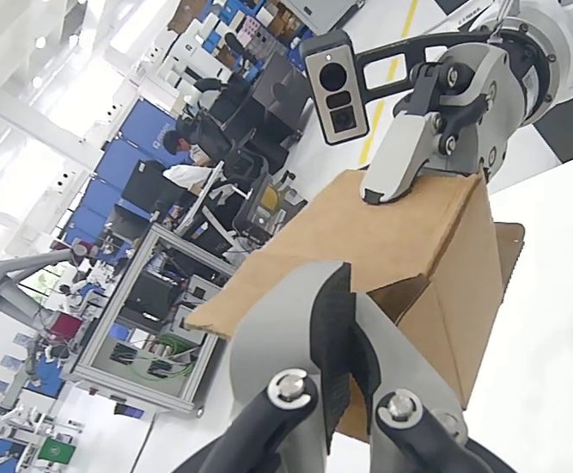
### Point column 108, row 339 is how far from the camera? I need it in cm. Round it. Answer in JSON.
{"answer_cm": 298}

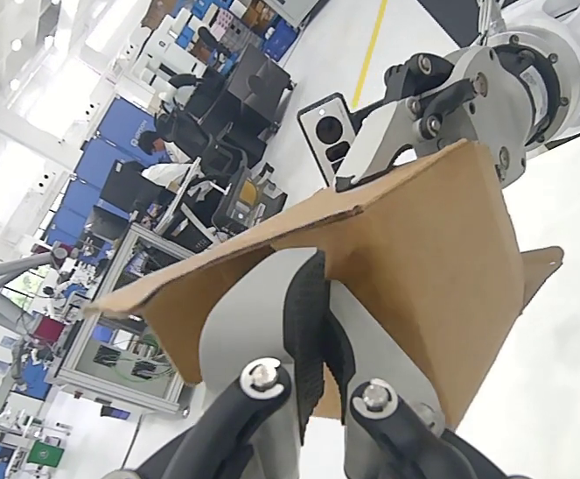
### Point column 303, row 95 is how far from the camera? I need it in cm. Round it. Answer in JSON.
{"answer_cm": 439}

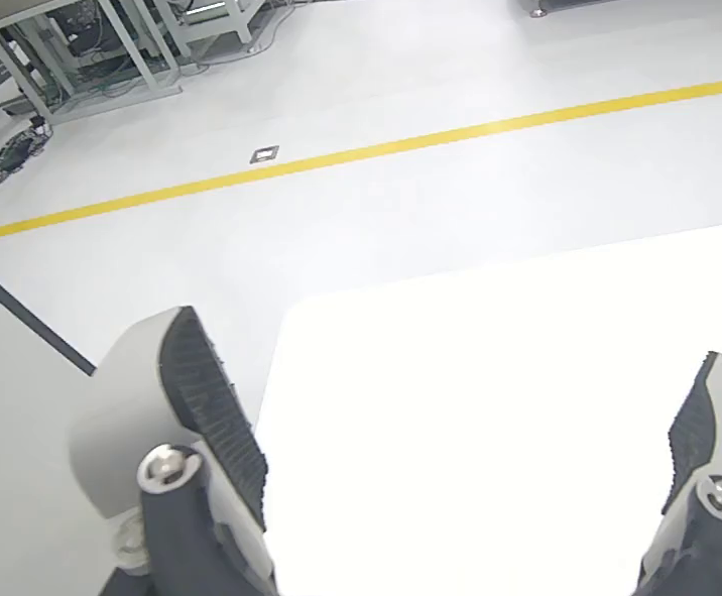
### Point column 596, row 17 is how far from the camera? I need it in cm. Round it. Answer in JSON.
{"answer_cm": 237}

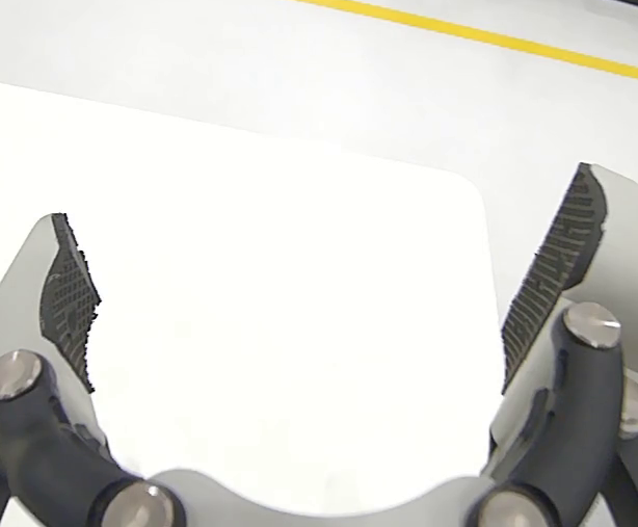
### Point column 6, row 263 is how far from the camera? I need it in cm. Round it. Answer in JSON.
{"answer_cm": 35}

